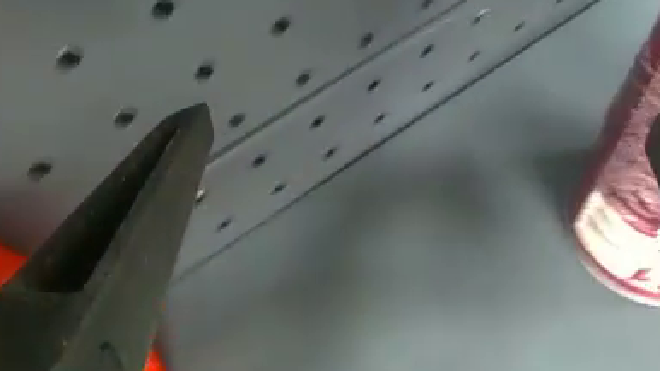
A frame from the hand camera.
Tell me the distance from the camera to point [17, 308]. I need it in cm.
8.1 centimeters
Let me check the distance from point [190, 69] to point [17, 308]. I need it in cm.
8.4 centimeters
10 centimeters — is point [265, 100] closer than that to the camera? Reply YES or NO.
NO
